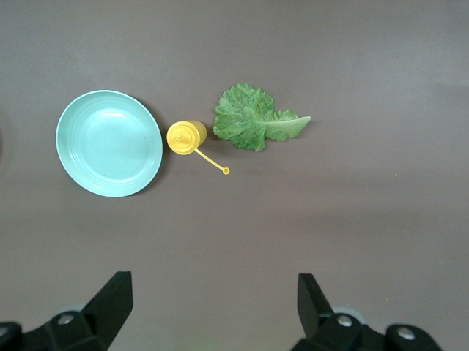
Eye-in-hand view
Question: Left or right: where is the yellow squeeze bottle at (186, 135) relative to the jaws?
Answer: Left.

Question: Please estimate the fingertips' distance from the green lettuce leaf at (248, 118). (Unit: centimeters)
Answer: 39.3 centimeters.

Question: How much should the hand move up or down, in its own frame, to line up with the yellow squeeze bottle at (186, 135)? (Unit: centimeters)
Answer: Up 9.0 centimeters.

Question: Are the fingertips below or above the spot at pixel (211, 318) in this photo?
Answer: Above.

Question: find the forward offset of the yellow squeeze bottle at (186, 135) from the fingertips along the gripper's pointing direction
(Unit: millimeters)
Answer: 243 millimeters.

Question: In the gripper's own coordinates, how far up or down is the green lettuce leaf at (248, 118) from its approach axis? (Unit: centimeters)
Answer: Up 12.4 centimeters.

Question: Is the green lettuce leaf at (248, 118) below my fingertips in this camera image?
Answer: No.

